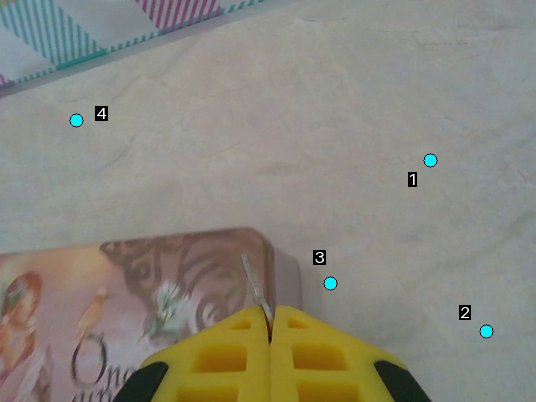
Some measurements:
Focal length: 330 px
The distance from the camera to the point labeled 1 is 24.2 cm.
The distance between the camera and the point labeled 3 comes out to 23.8 cm.
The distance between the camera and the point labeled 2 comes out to 19.9 cm.
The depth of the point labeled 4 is 39.5 cm.
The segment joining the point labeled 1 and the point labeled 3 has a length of 11.6 cm.
